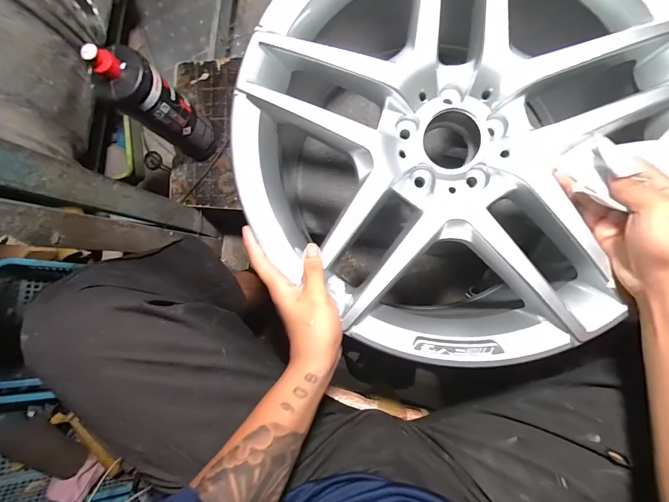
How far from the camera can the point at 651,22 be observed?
0.342m

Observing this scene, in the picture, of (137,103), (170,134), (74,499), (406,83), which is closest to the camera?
(406,83)

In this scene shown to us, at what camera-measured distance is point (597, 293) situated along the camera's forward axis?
0.345 m

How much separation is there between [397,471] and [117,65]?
621 millimetres

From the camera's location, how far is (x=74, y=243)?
0.402 m

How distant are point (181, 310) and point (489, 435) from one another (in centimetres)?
39.6

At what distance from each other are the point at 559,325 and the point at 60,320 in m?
0.485

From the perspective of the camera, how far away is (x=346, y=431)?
0.414 metres

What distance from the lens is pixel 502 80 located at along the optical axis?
36.3 centimetres

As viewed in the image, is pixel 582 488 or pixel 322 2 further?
pixel 322 2

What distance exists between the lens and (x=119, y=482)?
67.8 centimetres

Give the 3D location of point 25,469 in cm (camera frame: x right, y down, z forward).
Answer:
(-64.7, 45.7, 66.7)

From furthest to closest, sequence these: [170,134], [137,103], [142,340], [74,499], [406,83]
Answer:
[74,499] > [170,134] > [137,103] > [406,83] > [142,340]

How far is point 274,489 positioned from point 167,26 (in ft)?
3.678

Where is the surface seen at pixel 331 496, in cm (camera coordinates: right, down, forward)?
(-0.3, 26.1, 33.9)

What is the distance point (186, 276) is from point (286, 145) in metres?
0.298

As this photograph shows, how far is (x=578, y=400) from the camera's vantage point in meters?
0.354

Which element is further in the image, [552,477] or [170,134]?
[170,134]

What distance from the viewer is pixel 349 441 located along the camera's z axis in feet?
1.316

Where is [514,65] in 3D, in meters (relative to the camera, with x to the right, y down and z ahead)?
(0.205, -0.211, 0.362)

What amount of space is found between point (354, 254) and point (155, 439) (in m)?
0.573

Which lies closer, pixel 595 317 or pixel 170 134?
pixel 595 317

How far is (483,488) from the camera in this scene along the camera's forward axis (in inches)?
14.38
